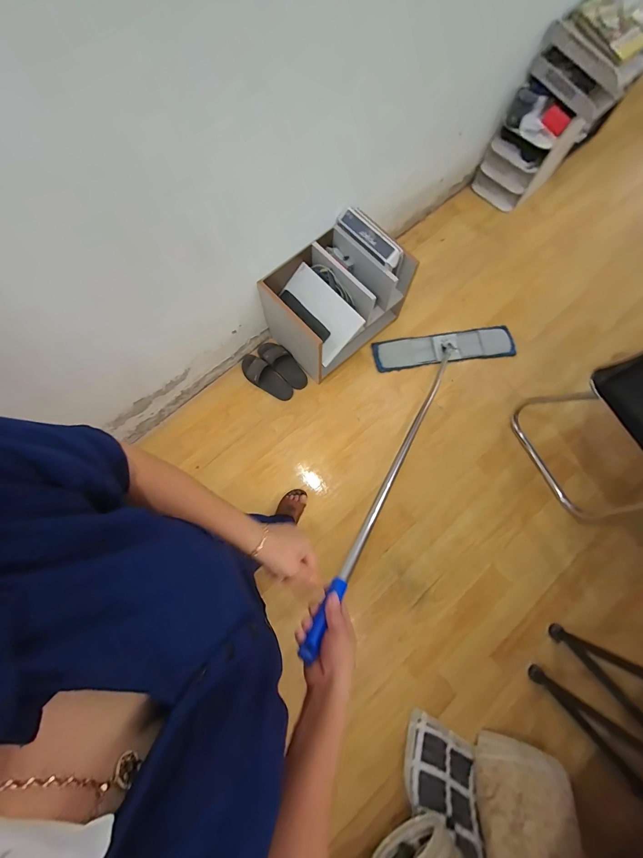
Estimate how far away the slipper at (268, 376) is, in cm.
140.7
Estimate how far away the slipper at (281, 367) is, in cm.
143.4
